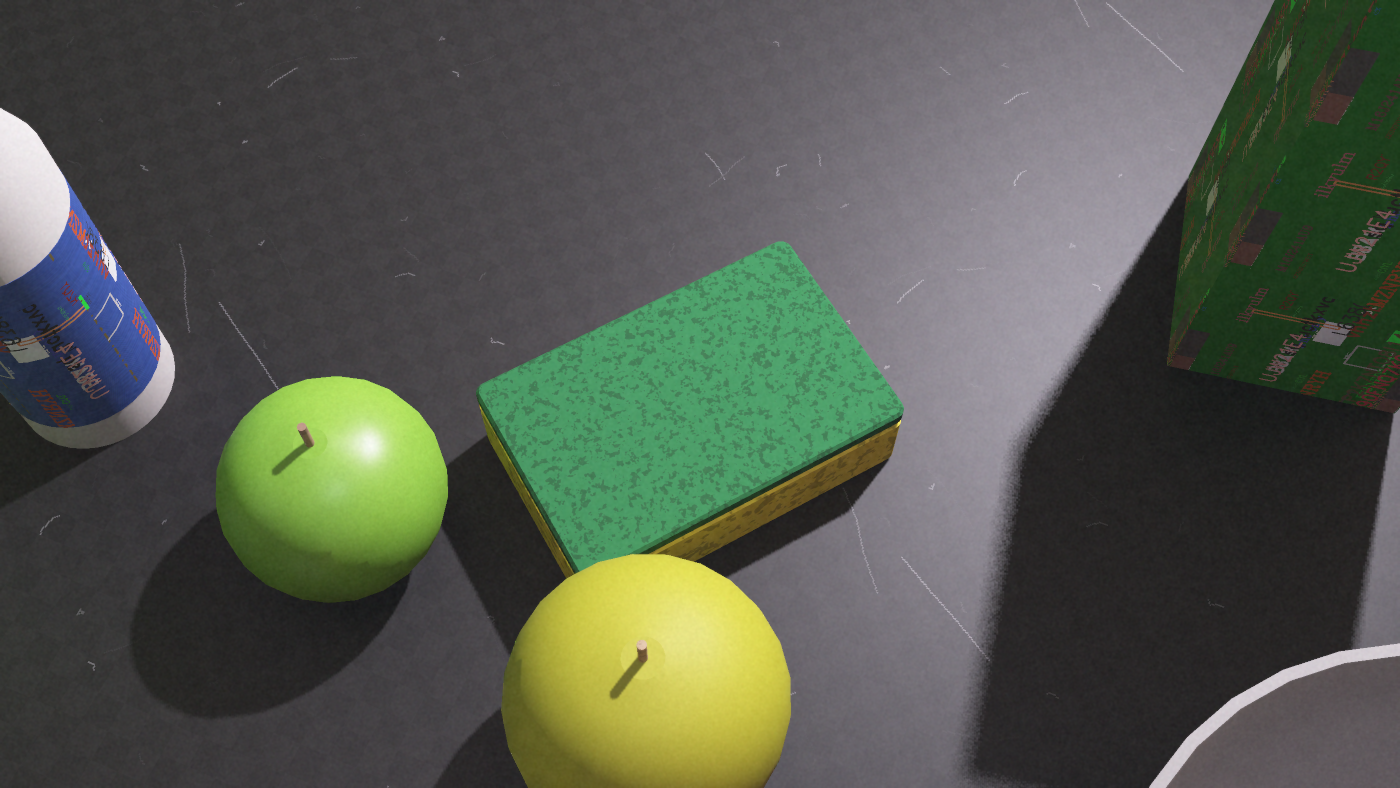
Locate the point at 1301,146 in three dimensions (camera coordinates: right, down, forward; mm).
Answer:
(154, -64, 386)

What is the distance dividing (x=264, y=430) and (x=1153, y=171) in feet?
1.03

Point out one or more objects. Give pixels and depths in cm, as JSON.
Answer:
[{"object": "sponge", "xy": [691, 416], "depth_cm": 44.6}]

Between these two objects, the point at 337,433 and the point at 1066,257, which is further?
the point at 1066,257

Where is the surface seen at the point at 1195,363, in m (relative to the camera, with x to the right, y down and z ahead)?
(0.160, -0.010, 0.485)

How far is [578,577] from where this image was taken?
396mm

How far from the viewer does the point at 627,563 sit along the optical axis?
395mm

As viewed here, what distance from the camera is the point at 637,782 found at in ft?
1.20

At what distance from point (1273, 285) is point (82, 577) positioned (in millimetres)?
366

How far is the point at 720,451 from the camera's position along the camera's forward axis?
1.445 feet

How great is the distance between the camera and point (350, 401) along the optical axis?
0.42 m

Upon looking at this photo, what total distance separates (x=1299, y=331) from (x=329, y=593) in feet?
0.97

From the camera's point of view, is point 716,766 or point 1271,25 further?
point 1271,25

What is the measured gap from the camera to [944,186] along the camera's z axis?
524mm

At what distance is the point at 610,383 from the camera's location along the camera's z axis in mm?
451

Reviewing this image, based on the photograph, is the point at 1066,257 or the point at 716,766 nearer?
the point at 716,766

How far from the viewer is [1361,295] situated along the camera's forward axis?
43.3 centimetres

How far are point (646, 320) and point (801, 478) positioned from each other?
6.8 centimetres
